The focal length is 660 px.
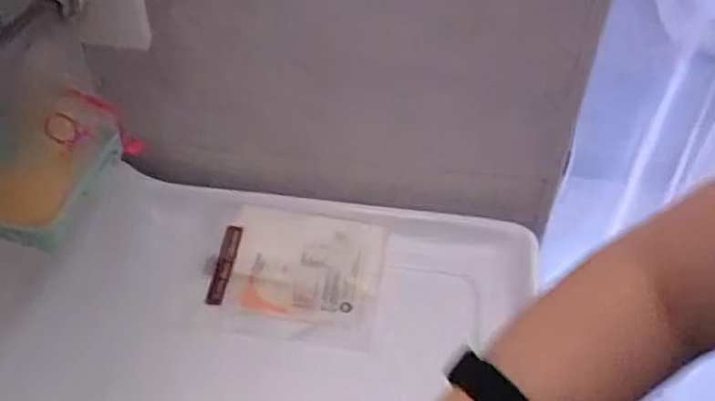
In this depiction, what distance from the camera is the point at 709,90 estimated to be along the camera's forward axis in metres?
0.751

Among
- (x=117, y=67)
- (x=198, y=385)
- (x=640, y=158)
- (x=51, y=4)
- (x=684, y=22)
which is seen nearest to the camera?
(x=51, y=4)

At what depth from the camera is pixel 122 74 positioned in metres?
0.655

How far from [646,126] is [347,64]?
0.381 m

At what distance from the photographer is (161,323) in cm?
62.3

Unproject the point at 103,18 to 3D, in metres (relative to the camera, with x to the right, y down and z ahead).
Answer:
(-0.193, -0.138, 0.504)

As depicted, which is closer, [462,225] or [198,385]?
[198,385]

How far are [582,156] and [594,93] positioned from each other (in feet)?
0.272

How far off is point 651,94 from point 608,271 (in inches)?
19.86

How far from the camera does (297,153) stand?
2.384ft

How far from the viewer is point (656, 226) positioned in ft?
1.091

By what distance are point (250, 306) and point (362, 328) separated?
113 mm

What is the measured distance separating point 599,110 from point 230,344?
0.494 m

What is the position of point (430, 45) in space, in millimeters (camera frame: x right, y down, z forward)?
(67, -144, 614)

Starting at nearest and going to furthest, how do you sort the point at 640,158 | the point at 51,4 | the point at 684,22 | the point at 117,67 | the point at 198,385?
the point at 51,4
the point at 198,385
the point at 117,67
the point at 684,22
the point at 640,158

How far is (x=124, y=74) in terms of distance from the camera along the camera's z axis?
2.149 ft

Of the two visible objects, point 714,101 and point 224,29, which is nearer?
point 224,29

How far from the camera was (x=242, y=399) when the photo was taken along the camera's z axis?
0.582 meters

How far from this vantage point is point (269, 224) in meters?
0.702

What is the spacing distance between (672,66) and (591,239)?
0.759 ft

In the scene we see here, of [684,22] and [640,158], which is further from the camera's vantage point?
[640,158]

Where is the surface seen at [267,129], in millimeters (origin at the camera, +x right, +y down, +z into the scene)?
(-95, -75, 706)

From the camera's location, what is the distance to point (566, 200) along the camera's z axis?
32.93 inches
